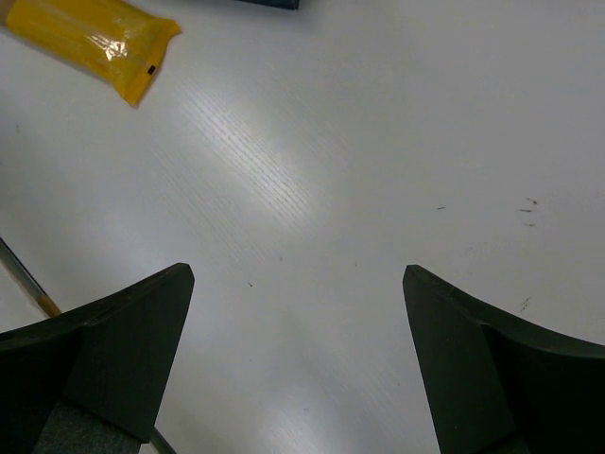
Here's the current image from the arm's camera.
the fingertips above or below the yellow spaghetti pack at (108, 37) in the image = Below.
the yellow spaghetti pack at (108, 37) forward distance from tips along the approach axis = 28.5 cm.
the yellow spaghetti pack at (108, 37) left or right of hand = Left.
